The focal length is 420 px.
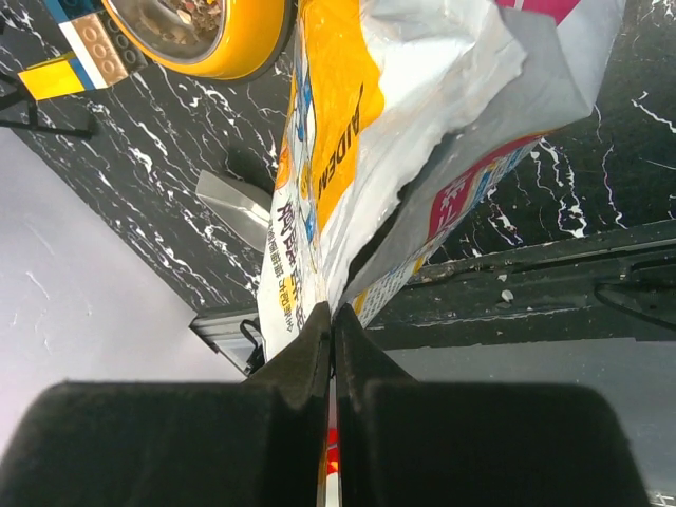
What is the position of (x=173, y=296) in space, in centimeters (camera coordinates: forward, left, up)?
(88.9, 35.5, -8.3)

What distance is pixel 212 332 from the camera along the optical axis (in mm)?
914

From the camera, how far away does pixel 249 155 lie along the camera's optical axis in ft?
1.67

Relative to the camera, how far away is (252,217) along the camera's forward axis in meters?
0.57

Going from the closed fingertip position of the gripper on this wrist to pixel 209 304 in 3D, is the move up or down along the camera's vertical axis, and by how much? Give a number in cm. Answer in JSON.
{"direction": "down", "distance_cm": 7.4}

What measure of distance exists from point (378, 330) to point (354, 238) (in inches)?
22.02

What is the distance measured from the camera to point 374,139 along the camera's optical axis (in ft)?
0.36

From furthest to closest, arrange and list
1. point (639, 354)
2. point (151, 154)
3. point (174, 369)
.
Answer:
point (174, 369) > point (151, 154) > point (639, 354)

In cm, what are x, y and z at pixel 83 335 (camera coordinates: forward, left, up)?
(75.2, 46.7, -14.2)

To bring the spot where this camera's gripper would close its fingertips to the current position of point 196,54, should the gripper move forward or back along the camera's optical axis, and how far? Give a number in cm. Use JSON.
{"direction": "forward", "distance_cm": 23.8}

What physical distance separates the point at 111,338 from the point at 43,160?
34.1 cm

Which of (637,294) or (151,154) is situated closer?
(637,294)

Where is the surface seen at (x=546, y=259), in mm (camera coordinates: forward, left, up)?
(444, -224, -2)

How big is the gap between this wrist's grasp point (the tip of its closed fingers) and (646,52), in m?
0.31

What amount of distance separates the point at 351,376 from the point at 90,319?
83.1 cm

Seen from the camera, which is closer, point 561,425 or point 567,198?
point 561,425

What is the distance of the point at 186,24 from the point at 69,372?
2.072 ft

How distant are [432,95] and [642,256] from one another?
409 mm

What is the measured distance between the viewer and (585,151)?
0.35 metres

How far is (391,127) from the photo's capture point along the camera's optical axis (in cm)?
10.4

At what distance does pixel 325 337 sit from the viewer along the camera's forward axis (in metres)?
0.11

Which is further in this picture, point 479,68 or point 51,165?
point 51,165

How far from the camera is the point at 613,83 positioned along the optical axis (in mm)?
311

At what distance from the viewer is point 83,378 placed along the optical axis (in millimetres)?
742

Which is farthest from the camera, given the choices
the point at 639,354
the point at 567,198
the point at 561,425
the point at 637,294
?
the point at 639,354

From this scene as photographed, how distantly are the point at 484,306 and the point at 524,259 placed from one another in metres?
0.10

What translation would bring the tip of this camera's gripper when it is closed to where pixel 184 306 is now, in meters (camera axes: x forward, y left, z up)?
(0.762, 0.339, -0.089)
